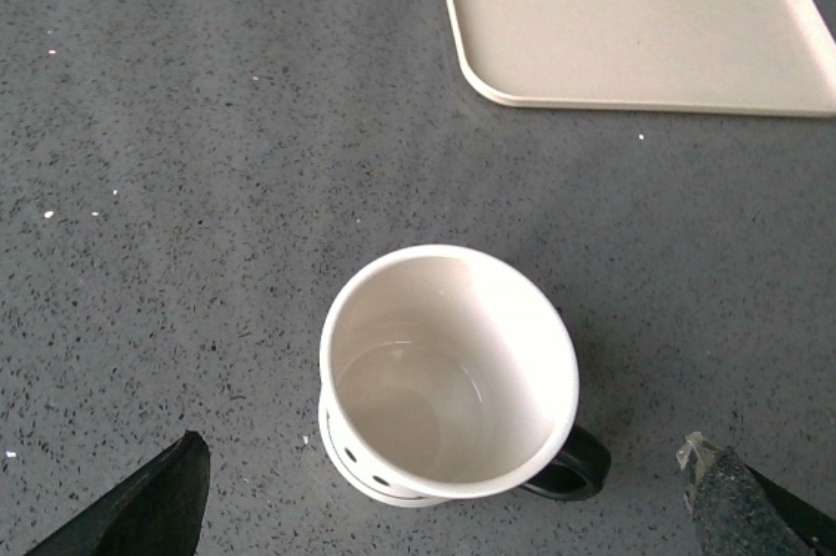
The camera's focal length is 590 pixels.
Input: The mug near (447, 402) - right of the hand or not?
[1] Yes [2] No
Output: 1
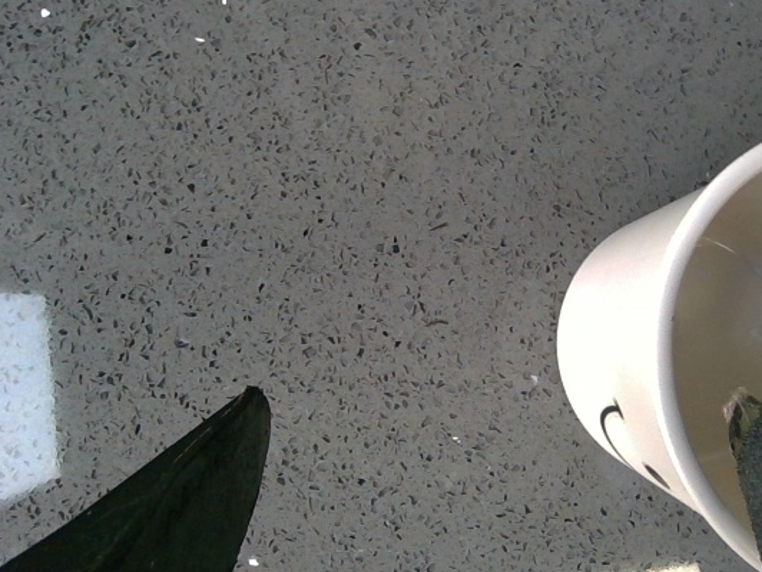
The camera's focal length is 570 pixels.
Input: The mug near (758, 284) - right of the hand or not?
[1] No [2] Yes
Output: 2
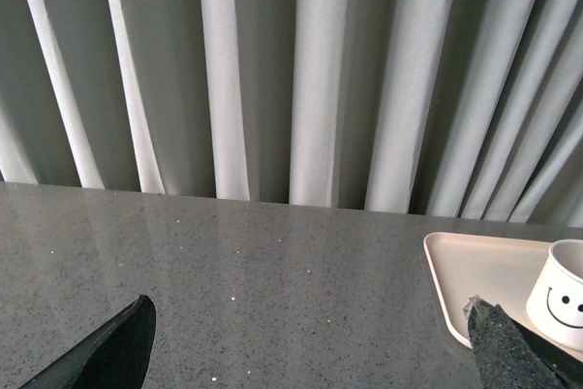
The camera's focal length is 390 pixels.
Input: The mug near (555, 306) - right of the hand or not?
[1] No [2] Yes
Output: 2
